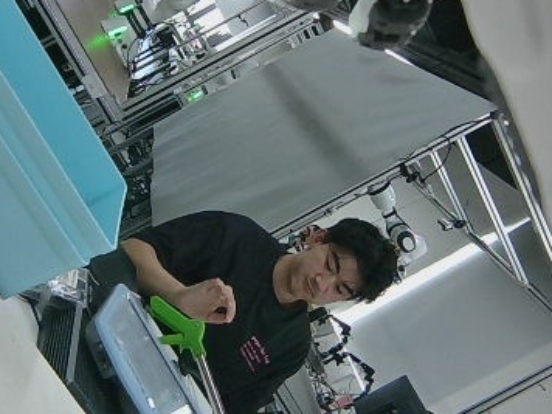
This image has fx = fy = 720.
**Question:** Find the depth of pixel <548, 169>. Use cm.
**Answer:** 8.8 centimeters from the camera.

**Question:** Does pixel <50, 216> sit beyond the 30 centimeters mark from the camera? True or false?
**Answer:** True.

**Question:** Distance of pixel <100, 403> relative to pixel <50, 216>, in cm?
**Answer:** 26.9 centimeters

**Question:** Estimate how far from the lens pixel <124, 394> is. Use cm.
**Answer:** 89.4 centimeters or so.

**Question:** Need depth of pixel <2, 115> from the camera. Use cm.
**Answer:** 65.6 centimeters.

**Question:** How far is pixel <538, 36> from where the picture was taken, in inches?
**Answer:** Maybe 3.1 inches.

